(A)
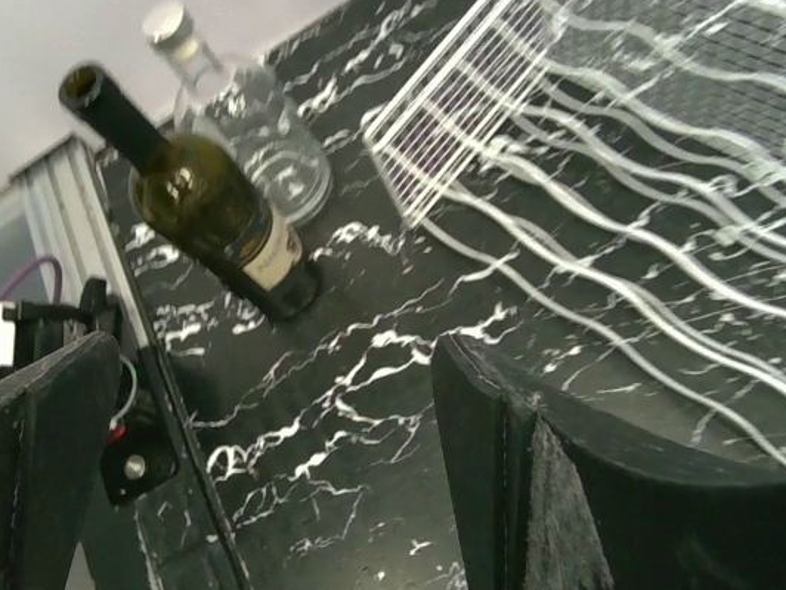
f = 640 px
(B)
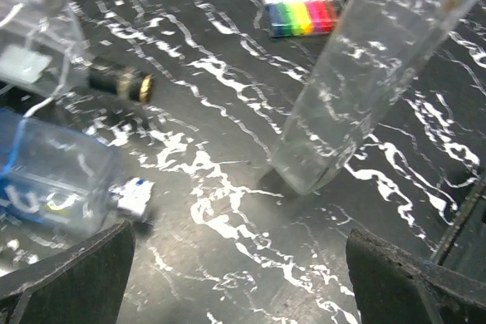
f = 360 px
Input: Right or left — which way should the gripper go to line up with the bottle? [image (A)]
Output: left
